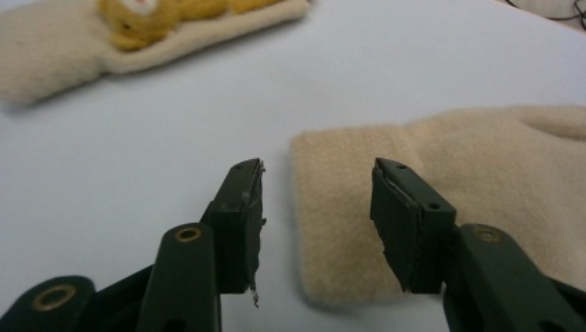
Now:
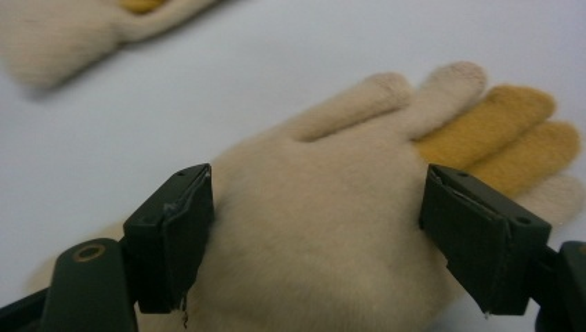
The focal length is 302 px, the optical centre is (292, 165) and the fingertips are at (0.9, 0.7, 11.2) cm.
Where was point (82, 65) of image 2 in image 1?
[60, 89]
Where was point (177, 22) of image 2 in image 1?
[160, 63]
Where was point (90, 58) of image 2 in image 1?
[70, 84]
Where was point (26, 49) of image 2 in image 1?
[9, 69]
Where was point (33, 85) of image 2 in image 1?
[9, 101]
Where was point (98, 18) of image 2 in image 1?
[84, 50]
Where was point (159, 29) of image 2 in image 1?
[142, 67]
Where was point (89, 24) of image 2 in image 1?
[74, 54]
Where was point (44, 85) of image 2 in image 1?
[20, 103]
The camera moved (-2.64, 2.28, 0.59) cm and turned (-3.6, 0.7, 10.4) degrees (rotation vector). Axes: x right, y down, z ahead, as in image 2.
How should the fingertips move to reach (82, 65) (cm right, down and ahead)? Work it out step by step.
In image 1: (60, 89)
Lens distortion: small
With the camera's turn undone = (60, 89) rotated by (3.6, -0.7, -10.4) degrees = (39, 113)
Disparity in y = 113 - 65 = 48 px
Pixels from centre = 113 - 165 = -52 px
Depth = (focal length * move down - pixels from centre * move ahead) / disparity = (302 * 2.28 - (-52) * 0.59) / 48 = (688.56 - (-30.68)) / 48 = 719.24 / 48 = 15.0 cm
Right of the camera: about -10.6 cm
Down from the camera: about -5.0 cm
From the fingertips = (right, down, depth) - fingertips = (-10.6, -5.0, 15.0) - (0.9, 0.7, 11.2) = (-11.5, -5.7, 3.8) cm
Would closing now pinch that exact spot? no
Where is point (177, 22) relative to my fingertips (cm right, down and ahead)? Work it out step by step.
In image 1: (160, 63)
Lens distortion: small
With the camera's turn undone = (160, 63) rotated by (3.6, -0.7, -10.4) degrees = (134, 68)
Disparity in y = 68 - 22 = 46 px
Pixels from centre = 68 - 165 = -97 px
Depth = (focal length * move down - pixels from centre * move ahead) / disparity = (302 * 2.28 - (-97) * 0.59) / 46 = (688.56 - (-57.23)) / 46 = 745.79 / 46 = 16.2 cm
Right of the camera = (x - centre x) * depth / focal length = (177 - 292) * 16.2 / 302 = -6.2 cm
Down from the camera = (y - centre y) * depth / focal length = (22 - 165) * 16.2 / 302 = -7.7 cm
From the fingertips = (right, down, depth) - fingertips = (-6.2, -7.7, 16.2) - (0.9, 0.7, 11.2) = (-7.1, -8.4, 5.0) cm
Would closing now pinch that exact spot? no
